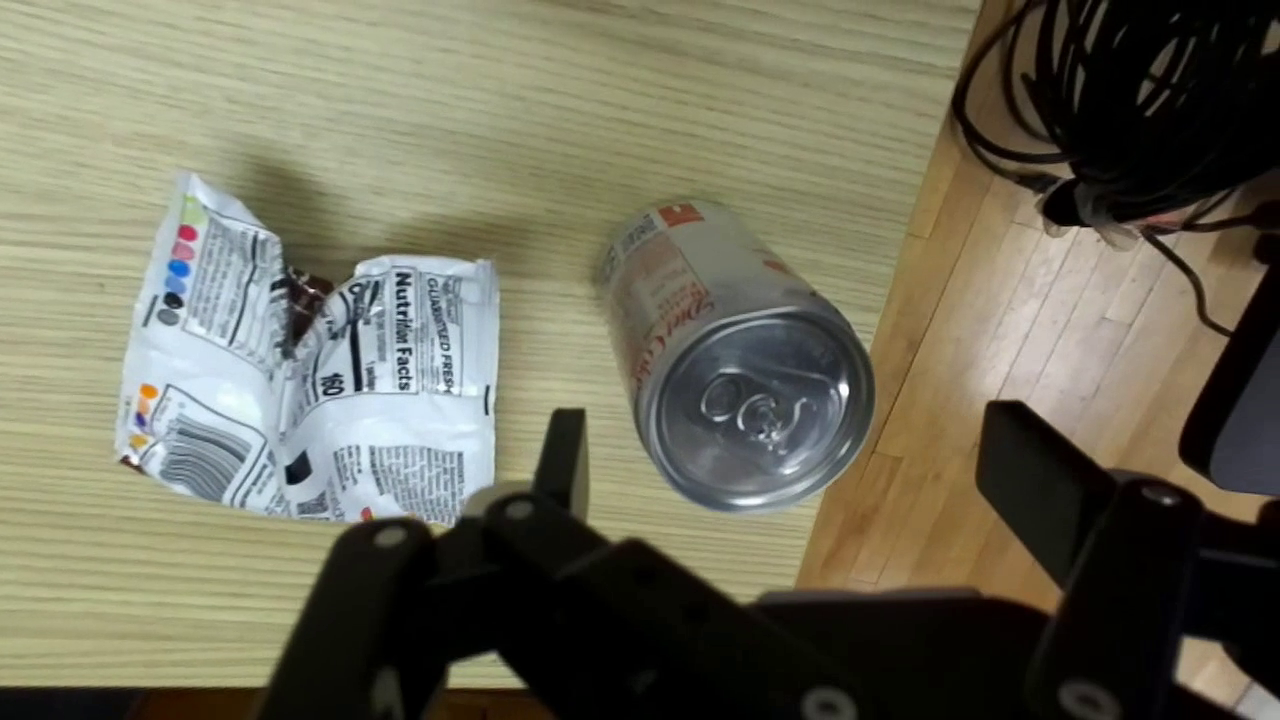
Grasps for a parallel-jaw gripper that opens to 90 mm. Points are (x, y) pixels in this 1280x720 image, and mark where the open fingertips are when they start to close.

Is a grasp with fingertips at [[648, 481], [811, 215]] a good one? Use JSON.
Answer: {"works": true}

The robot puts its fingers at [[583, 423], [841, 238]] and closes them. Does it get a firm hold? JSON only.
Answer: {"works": true}

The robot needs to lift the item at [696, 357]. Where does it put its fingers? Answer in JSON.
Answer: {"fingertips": [[603, 434], [856, 279]]}

